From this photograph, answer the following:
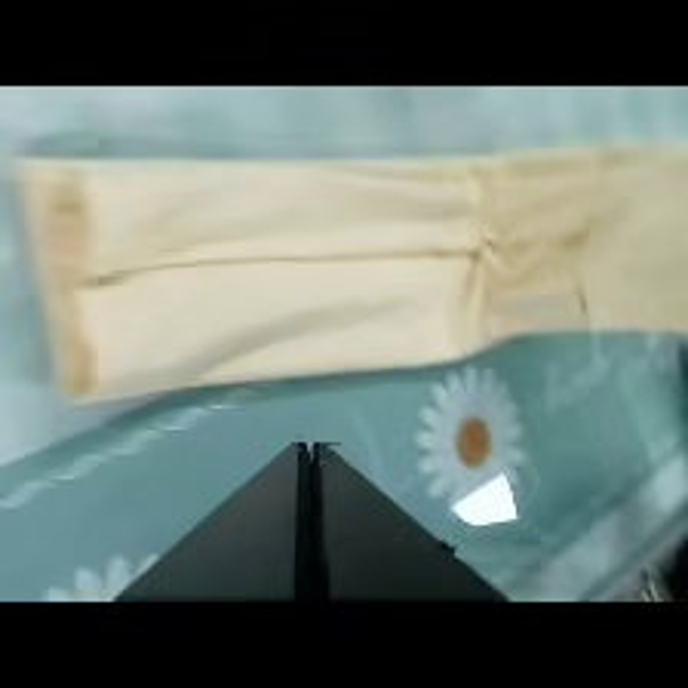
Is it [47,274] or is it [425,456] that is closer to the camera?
[47,274]

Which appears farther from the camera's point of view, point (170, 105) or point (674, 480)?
point (674, 480)

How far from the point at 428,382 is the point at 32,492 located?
0.970ft

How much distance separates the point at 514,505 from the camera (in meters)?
0.616

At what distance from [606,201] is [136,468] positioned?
1.367 ft

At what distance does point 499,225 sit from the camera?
0.586m

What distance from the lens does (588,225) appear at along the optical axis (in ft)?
1.961

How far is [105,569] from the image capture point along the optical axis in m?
0.422

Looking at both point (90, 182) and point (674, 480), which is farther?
point (674, 480)

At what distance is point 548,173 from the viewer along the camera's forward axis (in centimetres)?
59.2

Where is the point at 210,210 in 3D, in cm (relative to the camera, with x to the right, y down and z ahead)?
(-6.8, -9.0, 45.8)

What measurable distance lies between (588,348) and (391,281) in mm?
242

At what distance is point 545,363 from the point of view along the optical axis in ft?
2.109

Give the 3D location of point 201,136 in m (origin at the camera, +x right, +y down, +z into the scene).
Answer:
(-0.073, -0.135, 0.453)

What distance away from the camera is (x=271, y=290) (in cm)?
48.4

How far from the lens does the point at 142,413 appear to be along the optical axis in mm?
436

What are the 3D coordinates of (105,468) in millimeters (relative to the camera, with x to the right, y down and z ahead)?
(-123, 64, 423)

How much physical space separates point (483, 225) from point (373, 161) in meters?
0.111

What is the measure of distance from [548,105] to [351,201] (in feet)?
0.779

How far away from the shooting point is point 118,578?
426 millimetres

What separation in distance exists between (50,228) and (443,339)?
0.297 metres
